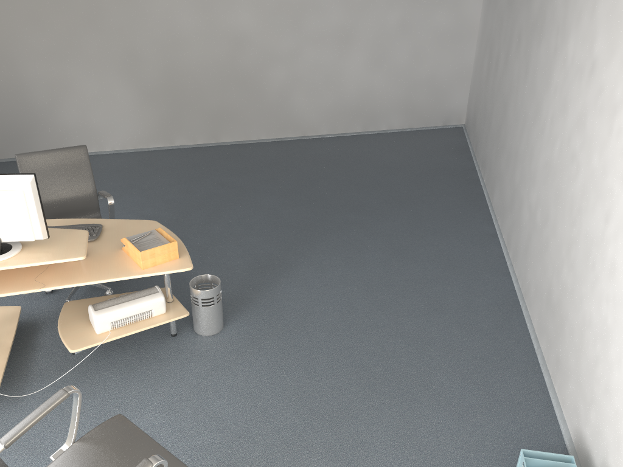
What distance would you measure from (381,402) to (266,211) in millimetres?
2811

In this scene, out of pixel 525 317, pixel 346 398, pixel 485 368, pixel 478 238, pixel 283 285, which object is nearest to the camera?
pixel 346 398

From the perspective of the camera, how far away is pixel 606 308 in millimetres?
2626

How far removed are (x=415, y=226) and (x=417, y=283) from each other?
42.3 inches

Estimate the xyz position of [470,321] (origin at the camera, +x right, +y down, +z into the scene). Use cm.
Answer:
(115, 64, 391)

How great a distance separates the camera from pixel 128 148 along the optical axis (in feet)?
23.6

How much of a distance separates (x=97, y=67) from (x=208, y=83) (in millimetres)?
1369

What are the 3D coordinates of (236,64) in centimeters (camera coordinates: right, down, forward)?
(-99, -224, 713)

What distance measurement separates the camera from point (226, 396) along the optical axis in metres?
3.20

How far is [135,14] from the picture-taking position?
21.4 feet

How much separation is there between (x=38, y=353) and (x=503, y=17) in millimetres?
5672

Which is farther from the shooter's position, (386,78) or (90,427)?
(386,78)

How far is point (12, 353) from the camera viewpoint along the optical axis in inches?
138

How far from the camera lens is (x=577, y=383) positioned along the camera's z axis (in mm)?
2922

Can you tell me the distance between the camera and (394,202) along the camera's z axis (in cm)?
584

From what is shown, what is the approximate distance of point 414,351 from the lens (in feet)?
11.8

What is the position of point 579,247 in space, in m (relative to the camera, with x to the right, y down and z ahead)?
(1.52, 0.08, 3.07)

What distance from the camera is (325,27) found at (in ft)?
23.9

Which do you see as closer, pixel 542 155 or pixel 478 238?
pixel 542 155

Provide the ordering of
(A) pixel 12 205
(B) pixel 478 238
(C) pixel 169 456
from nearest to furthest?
1. (C) pixel 169 456
2. (A) pixel 12 205
3. (B) pixel 478 238

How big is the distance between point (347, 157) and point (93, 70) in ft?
11.0

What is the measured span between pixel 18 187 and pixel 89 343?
995 millimetres

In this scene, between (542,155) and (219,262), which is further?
(219,262)
